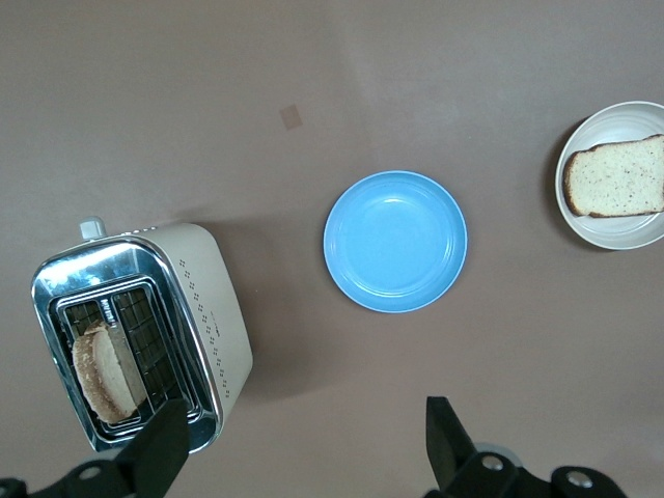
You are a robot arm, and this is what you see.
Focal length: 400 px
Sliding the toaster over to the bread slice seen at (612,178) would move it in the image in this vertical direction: up.
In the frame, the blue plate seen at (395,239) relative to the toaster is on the right.
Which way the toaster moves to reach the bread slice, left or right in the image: right.
